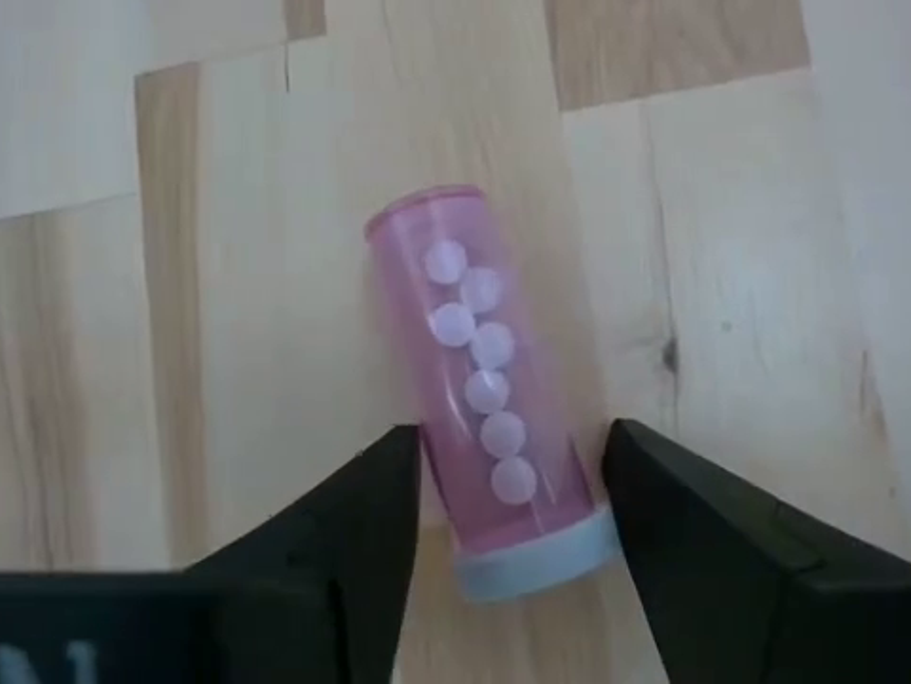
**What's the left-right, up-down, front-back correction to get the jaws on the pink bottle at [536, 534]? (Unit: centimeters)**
Estimate: 0.1 centimeters right, 0.7 centimeters down and 1.5 centimeters back.

